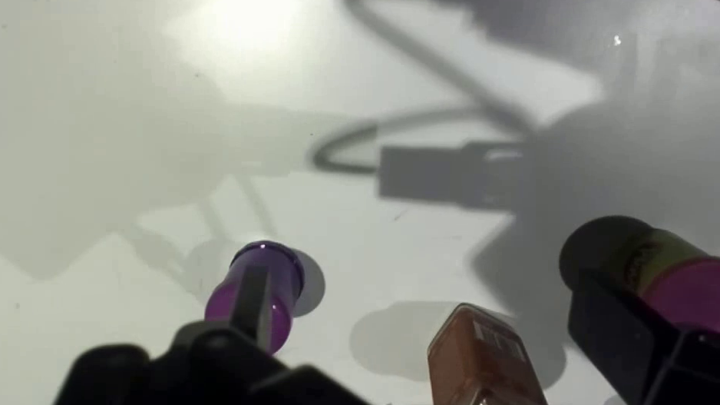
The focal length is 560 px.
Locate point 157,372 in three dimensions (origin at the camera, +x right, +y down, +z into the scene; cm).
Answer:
(-4.0, 3.4, 10.8)

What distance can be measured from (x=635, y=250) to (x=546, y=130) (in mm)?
78

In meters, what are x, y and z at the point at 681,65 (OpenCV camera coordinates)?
(0.155, -0.066, 0.287)

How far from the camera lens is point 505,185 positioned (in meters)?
0.311

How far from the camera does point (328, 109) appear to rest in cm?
30.4

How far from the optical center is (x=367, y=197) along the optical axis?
1.042 feet

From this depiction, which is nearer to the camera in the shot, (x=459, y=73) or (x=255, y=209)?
(x=459, y=73)

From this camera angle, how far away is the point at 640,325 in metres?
0.131

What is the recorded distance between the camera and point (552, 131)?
0.301 meters

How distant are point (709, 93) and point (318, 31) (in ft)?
0.640

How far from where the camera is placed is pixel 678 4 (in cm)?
27.9

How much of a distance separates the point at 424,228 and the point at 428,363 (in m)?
0.082

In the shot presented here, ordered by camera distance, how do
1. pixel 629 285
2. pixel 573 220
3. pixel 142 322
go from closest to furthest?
1. pixel 629 285
2. pixel 573 220
3. pixel 142 322

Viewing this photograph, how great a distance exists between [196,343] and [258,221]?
21.7 cm

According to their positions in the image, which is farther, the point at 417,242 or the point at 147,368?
the point at 417,242

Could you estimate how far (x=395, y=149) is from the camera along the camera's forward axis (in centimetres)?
30.8

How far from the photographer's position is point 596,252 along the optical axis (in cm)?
32.0

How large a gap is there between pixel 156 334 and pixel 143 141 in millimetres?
127

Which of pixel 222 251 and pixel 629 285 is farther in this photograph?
pixel 222 251

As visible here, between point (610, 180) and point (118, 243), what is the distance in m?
0.283

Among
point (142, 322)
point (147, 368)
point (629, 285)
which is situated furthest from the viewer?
point (142, 322)

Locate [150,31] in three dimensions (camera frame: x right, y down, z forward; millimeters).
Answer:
(-113, -92, 297)

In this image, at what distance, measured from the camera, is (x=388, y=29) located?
0.289 metres
